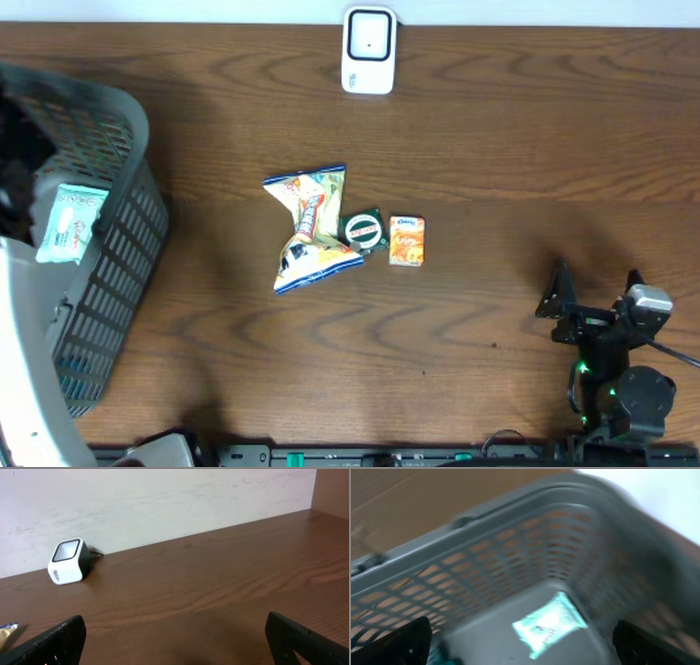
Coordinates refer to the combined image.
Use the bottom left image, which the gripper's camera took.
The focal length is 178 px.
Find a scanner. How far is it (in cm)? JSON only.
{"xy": [69, 562], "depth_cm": 45.4}
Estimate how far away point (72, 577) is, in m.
0.469
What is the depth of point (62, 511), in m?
0.516
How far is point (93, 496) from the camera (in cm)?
50.3
